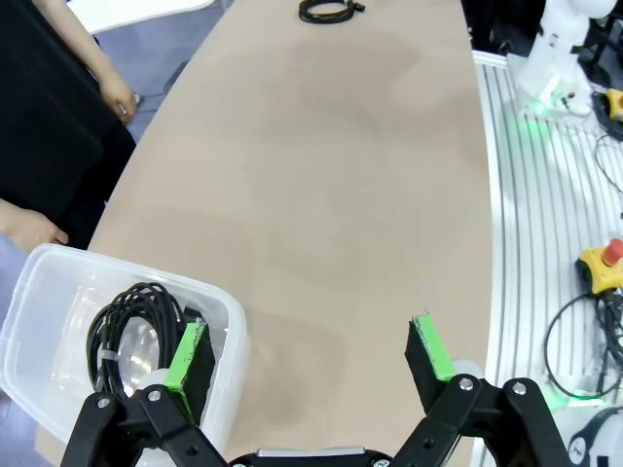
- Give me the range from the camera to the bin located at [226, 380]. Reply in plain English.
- The distance between the lens and the bin located at [226, 380] is 0.285 meters.
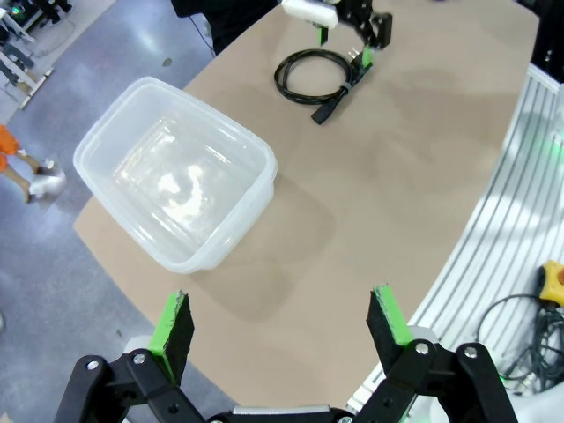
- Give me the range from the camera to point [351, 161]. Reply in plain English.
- The distance between the lens and point [351, 161] is 0.511 meters.
